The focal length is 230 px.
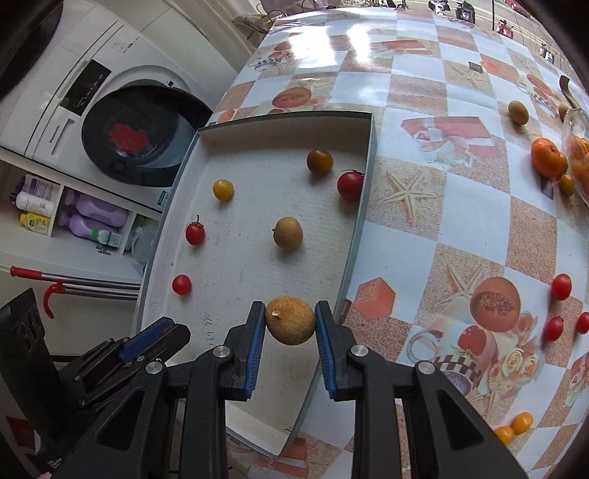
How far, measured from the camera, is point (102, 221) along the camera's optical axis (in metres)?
0.72

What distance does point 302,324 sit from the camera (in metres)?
0.11

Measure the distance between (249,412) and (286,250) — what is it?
160 millimetres

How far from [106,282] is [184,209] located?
1.331ft

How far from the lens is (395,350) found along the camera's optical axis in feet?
0.47

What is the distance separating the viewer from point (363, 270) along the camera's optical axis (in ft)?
0.54

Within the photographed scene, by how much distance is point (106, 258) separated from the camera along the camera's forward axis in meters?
0.67

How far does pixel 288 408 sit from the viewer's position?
16.2 cm

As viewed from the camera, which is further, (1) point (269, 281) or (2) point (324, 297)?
(1) point (269, 281)

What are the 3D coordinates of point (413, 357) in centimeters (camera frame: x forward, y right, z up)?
(13.6, 9.3, -7.8)

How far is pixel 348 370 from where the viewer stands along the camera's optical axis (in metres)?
0.07

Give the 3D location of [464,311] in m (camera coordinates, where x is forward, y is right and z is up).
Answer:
(0.126, 0.129, -0.044)

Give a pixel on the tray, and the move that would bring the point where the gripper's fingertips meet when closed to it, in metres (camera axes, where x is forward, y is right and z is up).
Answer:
(363, 206), offset (0.021, 0.051, 0.068)

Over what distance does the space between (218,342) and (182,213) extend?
0.513ft

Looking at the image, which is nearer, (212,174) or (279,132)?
(279,132)

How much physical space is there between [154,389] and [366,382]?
6.9 cm

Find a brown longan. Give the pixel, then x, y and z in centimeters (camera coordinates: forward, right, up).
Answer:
[290, 320], at (10.8, 0.1, -3.3)

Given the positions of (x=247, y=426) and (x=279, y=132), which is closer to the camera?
(x=247, y=426)

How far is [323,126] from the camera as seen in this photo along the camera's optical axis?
18.4 cm

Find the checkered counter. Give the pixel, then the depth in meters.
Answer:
[442,228], 0.144 meters
